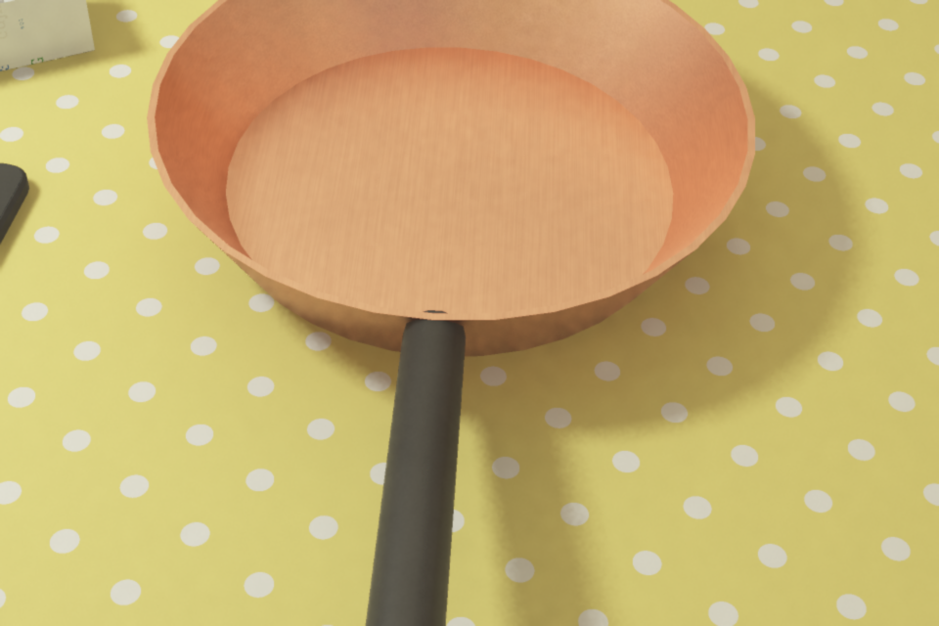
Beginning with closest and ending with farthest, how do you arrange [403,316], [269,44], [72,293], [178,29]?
[403,316], [72,293], [269,44], [178,29]

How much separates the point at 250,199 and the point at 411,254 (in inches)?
2.87

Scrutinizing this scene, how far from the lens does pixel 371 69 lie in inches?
26.26

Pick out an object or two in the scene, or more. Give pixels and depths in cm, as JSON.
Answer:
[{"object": "pan", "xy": [448, 193], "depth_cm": 61.1}]

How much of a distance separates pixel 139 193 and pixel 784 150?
0.277 m

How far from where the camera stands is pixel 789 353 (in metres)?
0.561

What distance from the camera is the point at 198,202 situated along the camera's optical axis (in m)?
0.565

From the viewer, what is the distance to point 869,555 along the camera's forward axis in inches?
19.60

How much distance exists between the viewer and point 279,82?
0.651 metres

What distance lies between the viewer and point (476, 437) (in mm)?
527

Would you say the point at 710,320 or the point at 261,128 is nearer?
the point at 710,320

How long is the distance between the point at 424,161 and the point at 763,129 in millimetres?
153

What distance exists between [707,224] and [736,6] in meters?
0.209

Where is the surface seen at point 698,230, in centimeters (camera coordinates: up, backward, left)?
(3.1, -55.7, -8.6)

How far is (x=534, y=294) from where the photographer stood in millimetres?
572

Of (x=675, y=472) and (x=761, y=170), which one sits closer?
(x=675, y=472)

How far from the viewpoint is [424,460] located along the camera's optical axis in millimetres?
445

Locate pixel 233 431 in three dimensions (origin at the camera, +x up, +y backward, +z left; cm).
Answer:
(-4.2, -52.5, 8.4)
